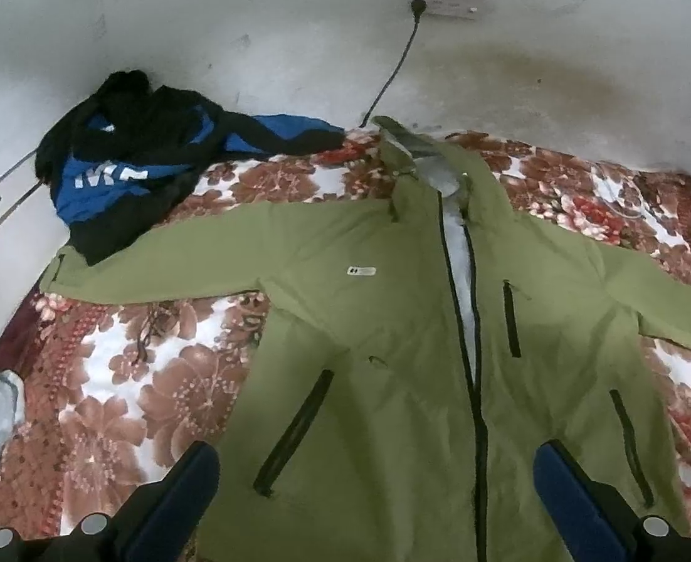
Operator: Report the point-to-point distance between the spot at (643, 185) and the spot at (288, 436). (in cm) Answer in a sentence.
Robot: distance from the spot at (643, 185) to the spot at (288, 436) is roughly 110.8 cm
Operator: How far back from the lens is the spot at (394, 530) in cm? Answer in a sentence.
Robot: The depth of the spot at (394, 530) is 34.6 cm.
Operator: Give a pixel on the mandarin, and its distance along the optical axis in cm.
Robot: I can't find the mandarin in this picture.
